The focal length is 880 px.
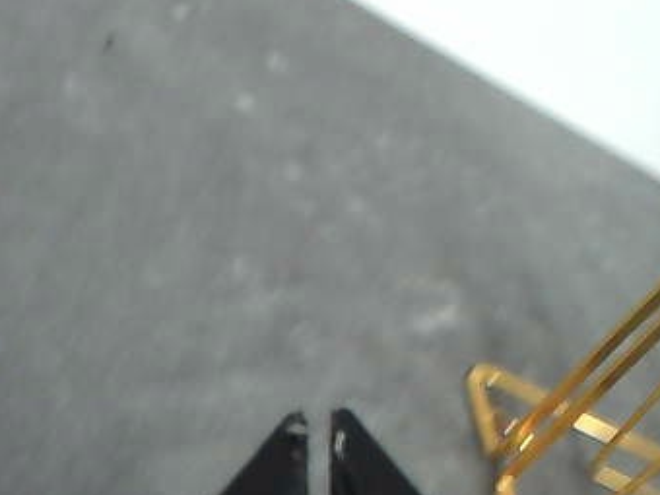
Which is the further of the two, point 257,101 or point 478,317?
point 257,101

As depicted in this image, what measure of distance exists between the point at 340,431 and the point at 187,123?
1.101 ft

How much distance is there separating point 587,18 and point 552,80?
6.0cm

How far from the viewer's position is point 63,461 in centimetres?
25.5

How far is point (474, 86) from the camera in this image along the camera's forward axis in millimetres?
728

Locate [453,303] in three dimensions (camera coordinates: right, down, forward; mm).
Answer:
(62, 28, 444)

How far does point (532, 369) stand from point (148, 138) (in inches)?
8.58

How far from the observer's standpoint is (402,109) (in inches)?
23.69

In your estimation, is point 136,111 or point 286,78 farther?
point 286,78

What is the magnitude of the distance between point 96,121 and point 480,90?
421 millimetres

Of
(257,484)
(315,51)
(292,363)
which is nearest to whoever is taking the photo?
(257,484)

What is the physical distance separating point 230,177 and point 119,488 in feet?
0.618

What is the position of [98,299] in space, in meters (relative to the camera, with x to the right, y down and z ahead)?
(-0.081, 0.018, 0.309)

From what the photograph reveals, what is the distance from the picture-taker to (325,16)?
0.655 m

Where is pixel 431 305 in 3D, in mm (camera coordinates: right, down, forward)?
(50, 28, 430)

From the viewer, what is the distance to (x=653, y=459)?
439mm

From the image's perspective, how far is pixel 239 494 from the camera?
0.324ft

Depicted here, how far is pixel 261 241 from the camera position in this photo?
39.1 cm

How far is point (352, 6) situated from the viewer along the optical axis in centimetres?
71.0

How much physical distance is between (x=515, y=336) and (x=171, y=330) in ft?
0.672

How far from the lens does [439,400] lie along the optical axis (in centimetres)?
37.7

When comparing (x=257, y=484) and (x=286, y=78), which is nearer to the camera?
(x=257, y=484)

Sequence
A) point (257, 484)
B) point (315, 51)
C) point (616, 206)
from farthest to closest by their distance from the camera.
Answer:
point (616, 206)
point (315, 51)
point (257, 484)
